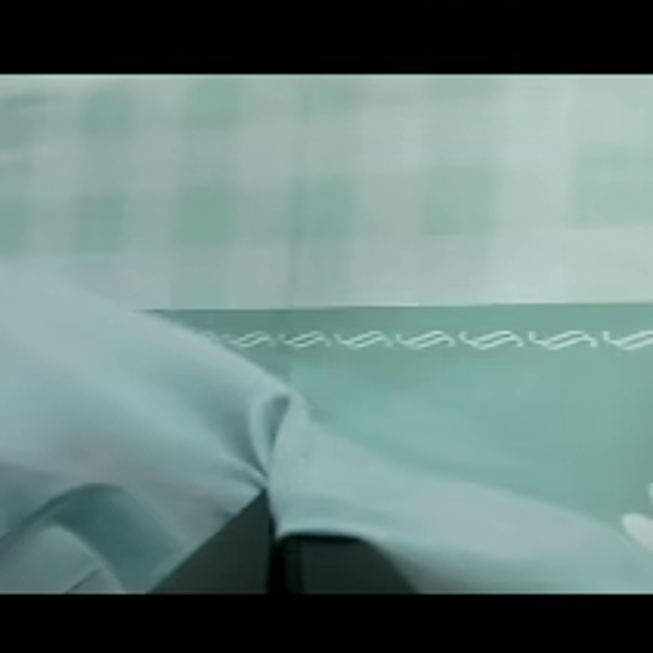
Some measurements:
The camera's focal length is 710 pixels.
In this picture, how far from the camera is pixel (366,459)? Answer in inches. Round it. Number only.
16
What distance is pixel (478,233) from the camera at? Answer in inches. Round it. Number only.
16
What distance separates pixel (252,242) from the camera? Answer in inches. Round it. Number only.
17
